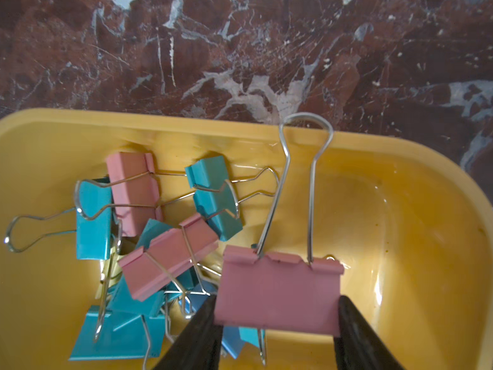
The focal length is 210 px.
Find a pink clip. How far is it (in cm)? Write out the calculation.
Pixel: (278, 286)
Edge pixels: (219, 284), (339, 297)
Size in the image = √((339 − 219)² + (297 − 284)²) = 121 px
Actual size ≈ 4.9 cm
Distance = focal length × actual size / size in the image = 210 × 4.9 / 121 = 8.5 cm
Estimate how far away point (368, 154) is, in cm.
8.5
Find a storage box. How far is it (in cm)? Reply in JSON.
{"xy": [423, 149], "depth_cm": 7.8}
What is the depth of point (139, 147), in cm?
14.5
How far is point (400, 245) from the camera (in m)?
0.135
